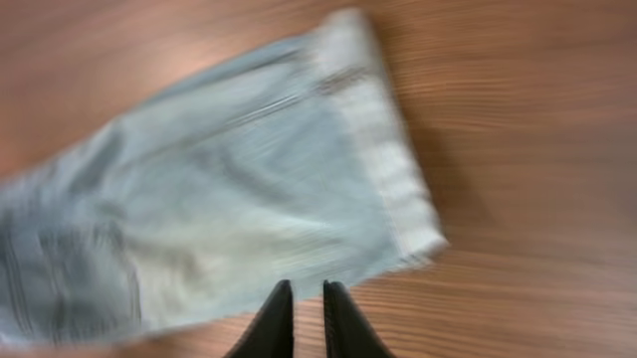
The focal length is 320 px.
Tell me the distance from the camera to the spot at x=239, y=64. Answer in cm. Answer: 27.5 cm.
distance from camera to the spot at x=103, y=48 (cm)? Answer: 32.2 cm.
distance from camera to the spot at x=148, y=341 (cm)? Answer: 38.9 cm.
